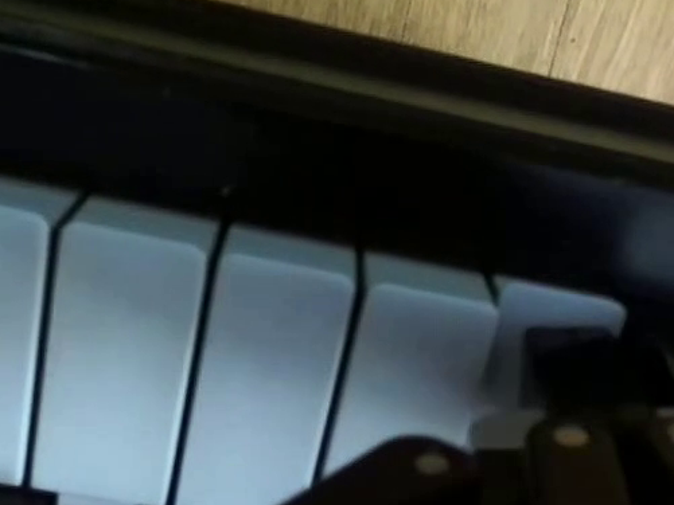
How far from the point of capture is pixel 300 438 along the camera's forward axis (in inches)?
6.47

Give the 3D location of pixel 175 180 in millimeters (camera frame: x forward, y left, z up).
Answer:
(168, 27, 12)

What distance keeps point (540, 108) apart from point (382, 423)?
0.253 feet

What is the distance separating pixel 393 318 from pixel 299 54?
0.066 meters

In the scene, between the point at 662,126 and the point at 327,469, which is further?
the point at 662,126

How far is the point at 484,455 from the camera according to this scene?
0.433 ft

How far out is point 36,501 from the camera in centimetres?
16.7

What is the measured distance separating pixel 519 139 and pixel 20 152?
0.275 feet

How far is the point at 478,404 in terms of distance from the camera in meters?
0.163

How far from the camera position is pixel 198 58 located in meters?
0.170

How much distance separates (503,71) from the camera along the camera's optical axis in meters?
0.213

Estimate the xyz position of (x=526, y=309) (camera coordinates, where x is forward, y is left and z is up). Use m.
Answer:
(0.165, -0.032, -0.010)

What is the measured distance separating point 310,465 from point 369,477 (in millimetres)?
51

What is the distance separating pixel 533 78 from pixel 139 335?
10.7 cm

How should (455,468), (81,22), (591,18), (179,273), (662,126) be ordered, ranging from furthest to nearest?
1. (591,18)
2. (662,126)
3. (81,22)
4. (179,273)
5. (455,468)

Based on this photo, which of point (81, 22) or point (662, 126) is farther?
point (662, 126)

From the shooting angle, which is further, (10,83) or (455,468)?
(10,83)

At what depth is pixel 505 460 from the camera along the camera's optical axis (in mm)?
130

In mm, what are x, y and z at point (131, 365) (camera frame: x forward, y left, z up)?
(160, 33, -18)

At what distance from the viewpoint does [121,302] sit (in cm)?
15.6

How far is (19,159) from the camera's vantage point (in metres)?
0.167

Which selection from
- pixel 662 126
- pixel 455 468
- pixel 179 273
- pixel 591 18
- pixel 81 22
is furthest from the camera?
pixel 591 18

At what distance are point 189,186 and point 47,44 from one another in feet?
0.104
